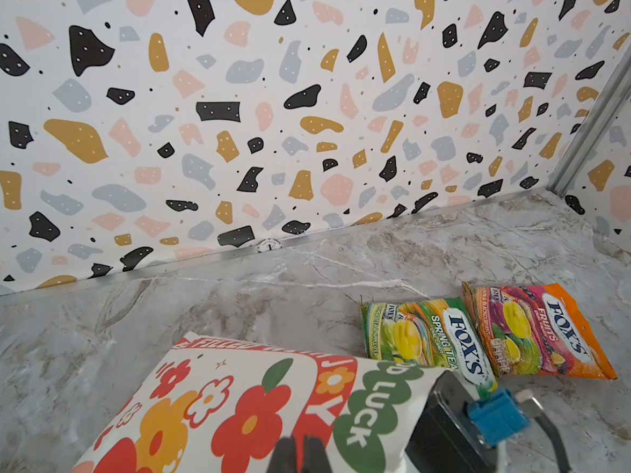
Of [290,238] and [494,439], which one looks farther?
[290,238]

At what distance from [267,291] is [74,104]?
0.302 meters

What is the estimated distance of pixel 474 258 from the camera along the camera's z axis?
58.7 centimetres

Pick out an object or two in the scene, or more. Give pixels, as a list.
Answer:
- paper bag (220,419)

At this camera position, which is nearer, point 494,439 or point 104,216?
point 494,439

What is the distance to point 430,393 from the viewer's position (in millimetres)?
133

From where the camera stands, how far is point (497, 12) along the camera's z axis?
498mm

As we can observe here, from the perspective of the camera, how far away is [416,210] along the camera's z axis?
68.8 cm

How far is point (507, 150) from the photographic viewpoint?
0.674 metres

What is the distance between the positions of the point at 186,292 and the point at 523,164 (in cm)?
65.4

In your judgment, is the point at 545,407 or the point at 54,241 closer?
the point at 545,407

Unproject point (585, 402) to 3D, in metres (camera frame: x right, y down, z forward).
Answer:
(0.322, 0.186, 0.430)

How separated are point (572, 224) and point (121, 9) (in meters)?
0.745

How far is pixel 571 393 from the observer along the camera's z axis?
1.437 feet

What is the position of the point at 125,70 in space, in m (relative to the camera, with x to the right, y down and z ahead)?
(-0.199, -0.161, 0.379)

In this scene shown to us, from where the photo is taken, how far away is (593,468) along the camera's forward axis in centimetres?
37.7

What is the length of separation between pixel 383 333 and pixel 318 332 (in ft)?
0.275

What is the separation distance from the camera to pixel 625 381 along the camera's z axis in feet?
1.494
